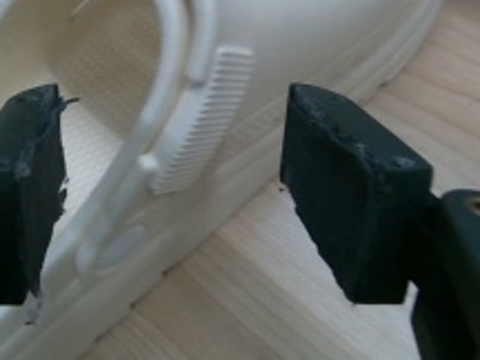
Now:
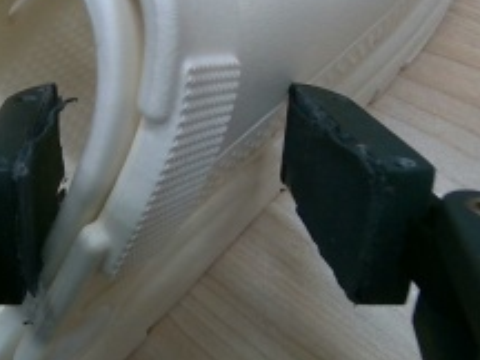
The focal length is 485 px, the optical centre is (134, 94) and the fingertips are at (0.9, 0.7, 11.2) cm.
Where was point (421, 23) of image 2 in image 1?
[398, 47]
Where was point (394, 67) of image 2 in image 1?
[375, 82]
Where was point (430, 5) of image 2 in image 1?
[406, 34]
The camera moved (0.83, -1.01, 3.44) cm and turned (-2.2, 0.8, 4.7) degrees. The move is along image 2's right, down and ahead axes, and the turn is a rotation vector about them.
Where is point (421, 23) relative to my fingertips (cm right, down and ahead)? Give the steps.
Match in image 1: (398, 47)
Lens distortion: small
Without the rotation = (398, 47) rotated by (2.2, -0.8, -4.7) degrees = (385, 7)
Disparity in x = 385 − 421 = -36 px
Pixels from centre = 385 − 134 = 251 px
Depth = (focal length × move right − pixels from centre × move ahead) / disparity = (485 × 0.83 − 251 × 3.44) / (-36) = (402.55 − 863.44) / (-36) = -460.89 / (-36) = 12.8 cm
Right of the camera = (x − centre x) × depth / focal length = (421 − 134) × 12.8 / 485 = 7.6 cm
Down from the camera = (y − centre y) × depth / focal length = (23 − 94) × 12.8 / 485 = -1.9 cm
Offset = (right, down, depth) − fingertips = (7.6, -1.9, 12.8) − (0.9, 0.7, 11.2) = (6.7, -2.6, 1.6) cm
Between the fingers? no
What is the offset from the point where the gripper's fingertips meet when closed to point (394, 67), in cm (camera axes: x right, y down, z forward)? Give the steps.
Match in image 1: (375, 82)
Lens distortion: small
Without the rotation = (375, 82) rotated by (2.2, -0.8, -4.7) degrees = (365, 44)
Disparity in x = 365 − 394 = -29 px
Pixels from centre = 365 − 134 = 231 px
Depth = (focal length × move right − pixels from centre × move ahead) / disparity = (485 × 0.83 − 231 × 3.44) / (-29) = (402.55 − 794.64) / (-29) = -392.09 / (-29) = 13.5 cm
Right of the camera = (x − centre x) × depth / focal length = (394 − 134) × 13.5 / 485 = 7.2 cm
Down from the camera = (y − centre y) × depth / focal length = (67 − 94) × 13.5 / 485 = -0.8 cm
Offset = (right, down, depth) − fingertips = (7.2, -0.8, 13.5) − (0.9, 0.7, 11.2) = (6.3, -1.5, 2.3) cm
Between the fingers? no
